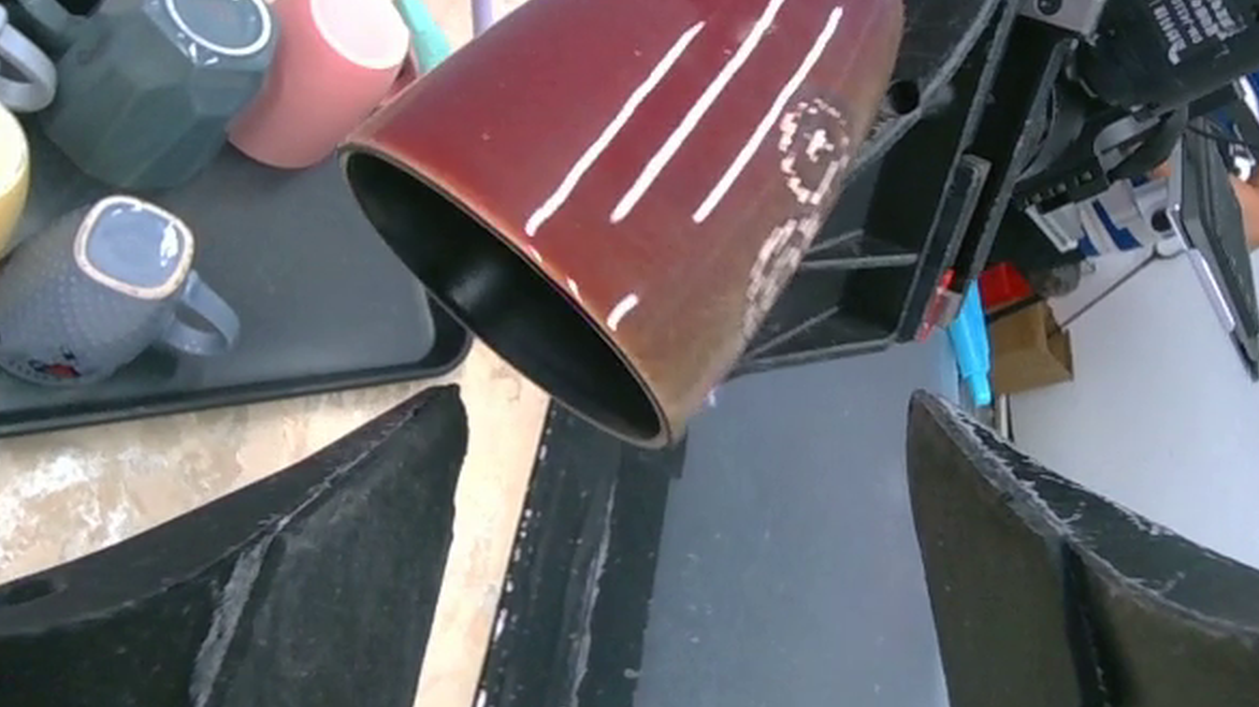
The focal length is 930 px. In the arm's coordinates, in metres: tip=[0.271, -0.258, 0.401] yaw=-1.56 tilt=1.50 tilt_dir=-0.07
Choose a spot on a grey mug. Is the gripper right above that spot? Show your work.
Grey mug: at (95, 293)
Spot straight below the gripper: (649, 420)
Error right in the image ≈ -0.045 m
Error up in the image ≈ 0.136 m
Image right, in the arm's axes = (cos(yaw), sin(yaw)) = (cos(-1.56), sin(-1.56)) = (0.011, -1.000)
Image up, in the arm's axes = (-sin(yaw), cos(yaw)) = (1.000, 0.011)
Move = error right * image right + error up * image up = -0.045 * (0.011, -1.000) + 0.136 * (1.000, 0.011) = (0.136, 0.046) m
Goal = tip + move = (0.271, -0.258) + (0.136, 0.046) = (0.407, -0.212) m
Distance to move = sqrt(0.136^2 + 0.046^2) = 0.144 m
Lined up (within 0.02 m)? 0.144 >= 0.02, so no
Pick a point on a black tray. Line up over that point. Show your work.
Black tray: at (349, 329)
Spot straight below the gripper: (649, 420)
Error right in the image ≈ 0.090 m, ignoring height (the point only appears left of the landing spot because of the viewpoint)
Error up in the image ≈ 0.212 m
Image right, in the arm's axes = (cos(yaw), sin(yaw)) = (cos(-1.56), sin(-1.56)) = (0.011, -1.000)
Image up, in the arm's axes = (-sin(yaw), cos(yaw)) = (1.000, 0.011)
Move = error right * image right + error up * image up = 0.090 * (0.011, -1.000) + 0.212 * (1.000, 0.011) = (0.213, -0.088) m
Goal = tip + move = (0.271, -0.258) + (0.213, -0.088) = (0.484, -0.346) m
Distance to move = sqrt(0.213^2 + (-0.088)^2) = 0.230 m
Already lined up (within 0.02 m)? 0.230 >= 0.02, so no
